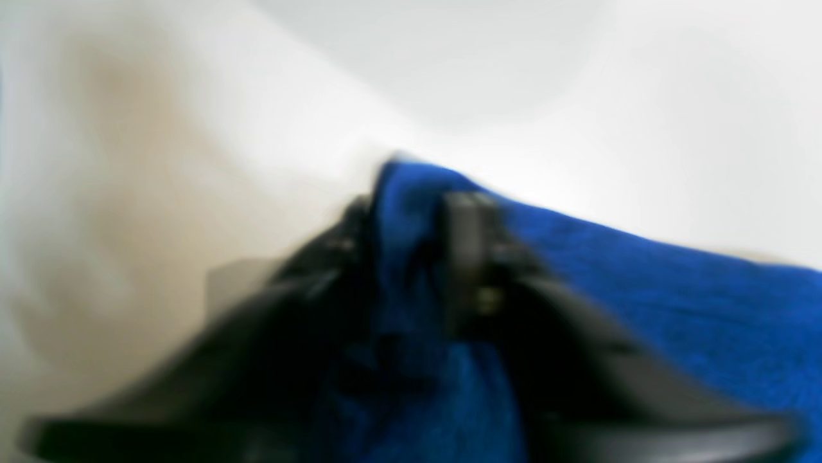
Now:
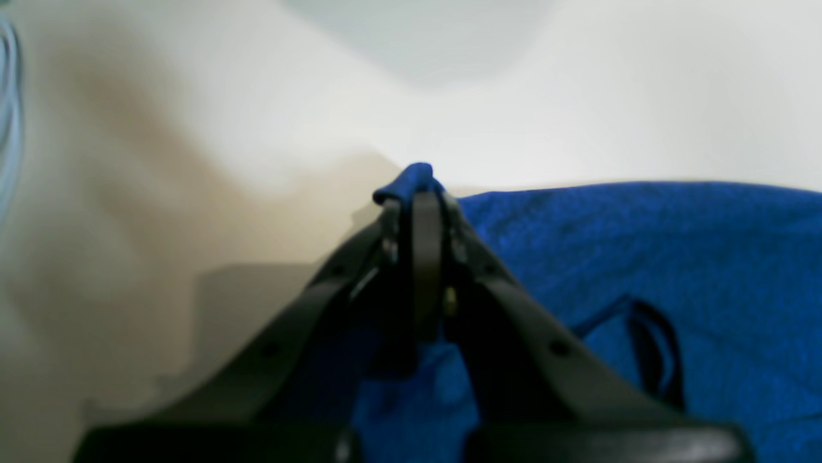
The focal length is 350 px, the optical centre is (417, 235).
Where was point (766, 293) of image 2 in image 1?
out of view
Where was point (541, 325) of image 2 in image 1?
on the gripper
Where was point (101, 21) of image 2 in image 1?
[78, 31]
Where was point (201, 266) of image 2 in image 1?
[180, 325]
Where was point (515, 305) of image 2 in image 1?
on the gripper
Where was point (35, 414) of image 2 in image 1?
out of view
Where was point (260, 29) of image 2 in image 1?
[256, 40]
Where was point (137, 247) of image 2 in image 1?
[107, 299]
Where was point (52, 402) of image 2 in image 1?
out of view
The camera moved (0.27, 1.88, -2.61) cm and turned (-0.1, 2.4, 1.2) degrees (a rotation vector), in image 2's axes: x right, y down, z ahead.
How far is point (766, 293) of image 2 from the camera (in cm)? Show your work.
Same point in image 1: out of view, so can't triangulate
Depth ≈ 12.1 cm
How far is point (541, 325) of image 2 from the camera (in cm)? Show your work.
Same point in image 1: it moves with the camera, so can't triangulate
Depth ≈ 6.7 cm
